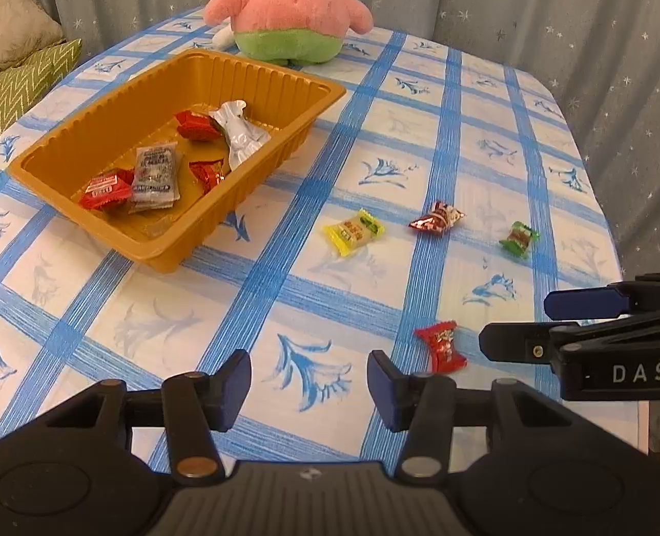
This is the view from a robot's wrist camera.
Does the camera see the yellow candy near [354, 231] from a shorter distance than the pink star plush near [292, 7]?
yes
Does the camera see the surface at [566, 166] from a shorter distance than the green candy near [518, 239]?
no
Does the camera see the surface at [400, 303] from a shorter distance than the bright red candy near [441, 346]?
no
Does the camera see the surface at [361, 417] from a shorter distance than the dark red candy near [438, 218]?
yes
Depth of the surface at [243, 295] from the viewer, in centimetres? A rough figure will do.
27 centimetres
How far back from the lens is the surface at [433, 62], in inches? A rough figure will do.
23 inches
